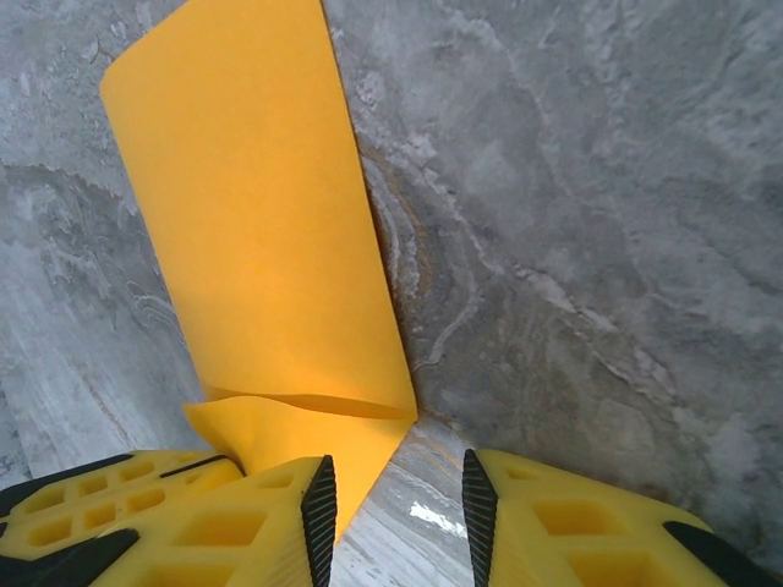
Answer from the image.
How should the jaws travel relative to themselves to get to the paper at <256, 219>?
Left: 3.5 centimeters, up: 3.8 centimeters, forward: 4.6 centimeters.
